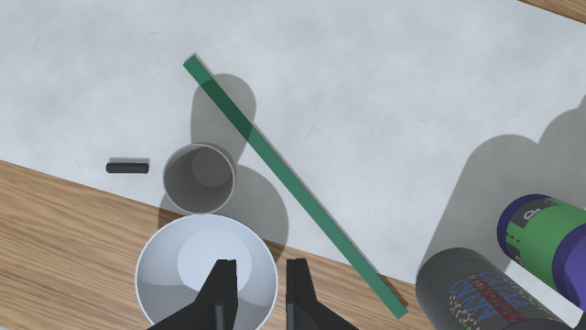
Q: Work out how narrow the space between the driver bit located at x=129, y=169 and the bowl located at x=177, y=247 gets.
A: 1.9 inches
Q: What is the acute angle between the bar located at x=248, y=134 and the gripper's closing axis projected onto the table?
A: 51 deg
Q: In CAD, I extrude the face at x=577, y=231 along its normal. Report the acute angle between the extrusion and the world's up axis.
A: 90 deg
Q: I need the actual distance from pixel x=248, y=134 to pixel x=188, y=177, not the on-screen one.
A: 2.2 inches
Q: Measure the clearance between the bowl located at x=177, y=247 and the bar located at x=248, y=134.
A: 1.7 inches
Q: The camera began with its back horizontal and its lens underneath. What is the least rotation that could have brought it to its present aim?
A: 9 deg
